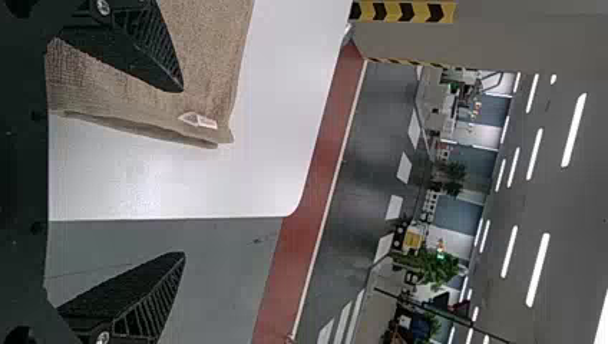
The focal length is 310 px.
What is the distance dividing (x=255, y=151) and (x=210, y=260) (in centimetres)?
152.1

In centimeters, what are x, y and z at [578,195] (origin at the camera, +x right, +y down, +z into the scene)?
(387.5, 35.9, 442.9)

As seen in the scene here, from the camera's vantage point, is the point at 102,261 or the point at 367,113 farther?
the point at 367,113

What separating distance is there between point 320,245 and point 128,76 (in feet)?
10.71

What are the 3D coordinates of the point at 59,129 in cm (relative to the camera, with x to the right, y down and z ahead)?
(-17.1, -2.8, 21.1)

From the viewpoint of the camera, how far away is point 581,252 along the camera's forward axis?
3.92 m

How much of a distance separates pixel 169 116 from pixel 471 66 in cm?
283.2

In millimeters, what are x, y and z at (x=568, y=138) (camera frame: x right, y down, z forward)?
(4492, -560, 5332)

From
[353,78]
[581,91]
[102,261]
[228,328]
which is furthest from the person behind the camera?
[581,91]

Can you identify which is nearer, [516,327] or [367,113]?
[367,113]

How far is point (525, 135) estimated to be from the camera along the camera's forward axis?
29.991 feet

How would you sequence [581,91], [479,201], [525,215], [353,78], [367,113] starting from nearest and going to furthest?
[353,78] → [367,113] → [581,91] → [525,215] → [479,201]

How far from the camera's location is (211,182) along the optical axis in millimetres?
346

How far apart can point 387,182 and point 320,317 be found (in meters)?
2.86

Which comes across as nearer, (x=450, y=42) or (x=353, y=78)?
(x=450, y=42)

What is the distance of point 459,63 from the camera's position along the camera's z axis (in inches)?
100.90

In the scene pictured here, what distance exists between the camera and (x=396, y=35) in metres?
2.39

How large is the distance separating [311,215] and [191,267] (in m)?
1.50

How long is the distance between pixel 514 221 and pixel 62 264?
9.15 m

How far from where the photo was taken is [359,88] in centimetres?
323.6

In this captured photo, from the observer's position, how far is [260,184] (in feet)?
1.42

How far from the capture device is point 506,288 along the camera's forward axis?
22.780 ft

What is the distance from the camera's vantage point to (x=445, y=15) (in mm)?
2013
